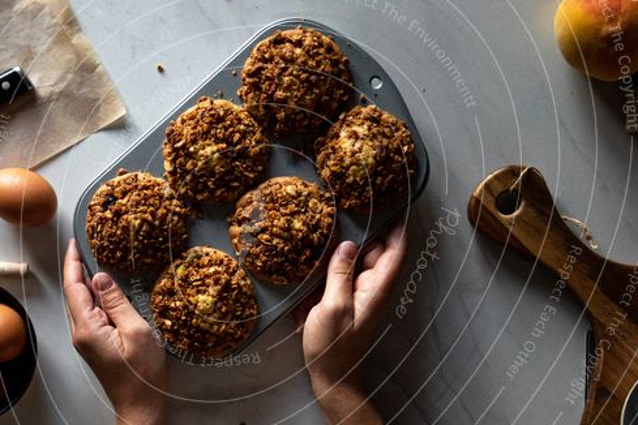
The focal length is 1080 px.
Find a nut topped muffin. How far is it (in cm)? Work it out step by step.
Pixel: (295, 82)
Opposite edges: (252, 116), (338, 47)
Size in the image = sqrt((338 - 252)**2 + (116 - 47)**2) = 110 px
Actual size ~ 8.3 cm
Depth = focal length * actual size / size in the image = 1080 * 8.3 / 110 = 81.5 cm
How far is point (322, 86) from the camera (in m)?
0.812
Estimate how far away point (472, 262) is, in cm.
86.7
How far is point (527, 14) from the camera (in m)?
0.871
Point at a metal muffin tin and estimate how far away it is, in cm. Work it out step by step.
Pixel: (278, 164)
Opposite edges: (90, 274), (398, 91)
Size in the image = sqrt((398 - 90)**2 + (274 - 91)**2) = 358 px
Actual size ~ 27.6 cm
Depth = focal length * actual size / size in the image = 1080 * 27.6 / 358 = 83.3 cm
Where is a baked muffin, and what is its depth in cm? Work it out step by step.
Pixel: (204, 304)
Opposite edges: (193, 248), (215, 359)
Size in the image = sqrt((215 - 193)**2 + (359 - 248)**2) = 113 px
Actual size ~ 8.6 cm
Depth = focal length * actual size / size in the image = 1080 * 8.6 / 113 = 82.2 cm
